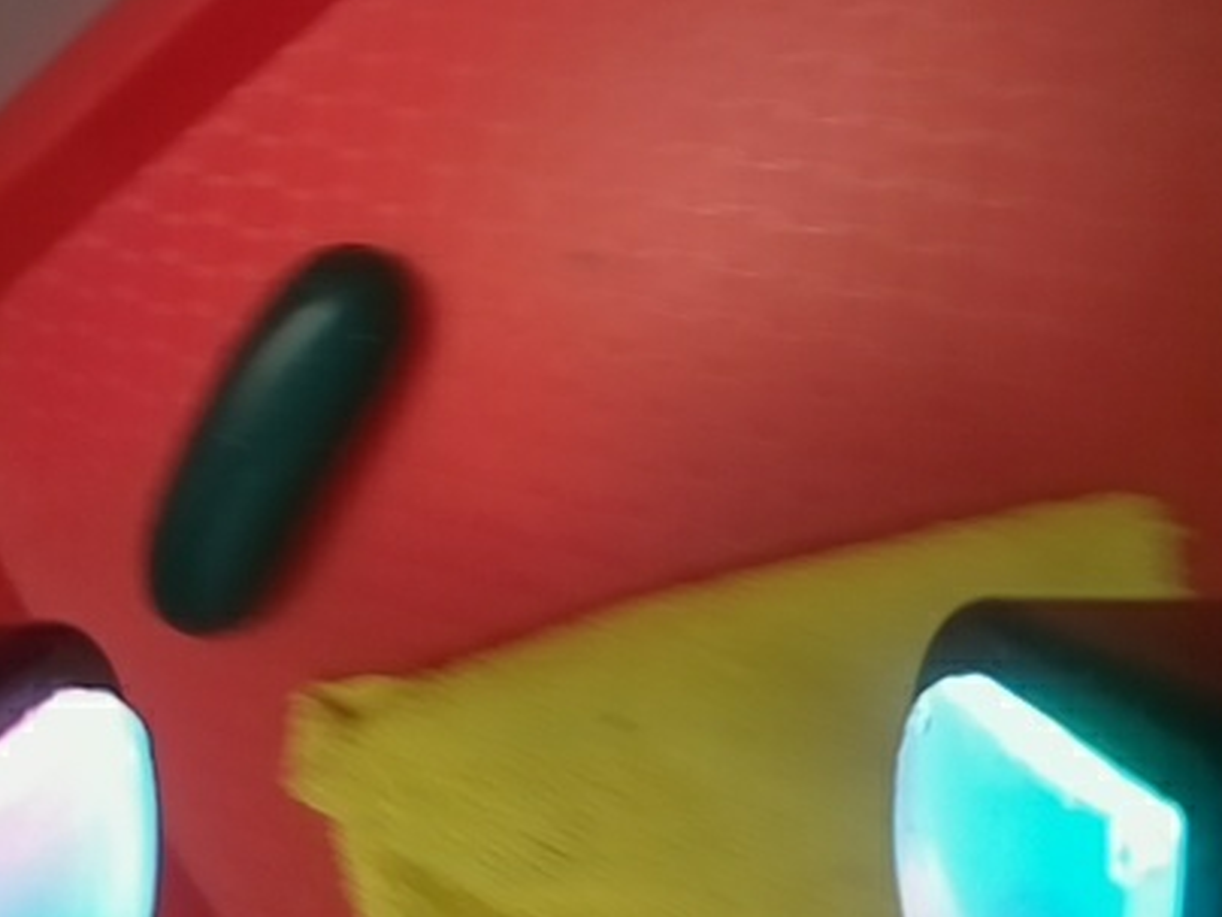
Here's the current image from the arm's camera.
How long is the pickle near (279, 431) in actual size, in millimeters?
80 mm
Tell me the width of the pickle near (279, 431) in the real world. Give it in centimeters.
2.7 cm
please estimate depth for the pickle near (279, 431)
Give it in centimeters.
17.4 cm
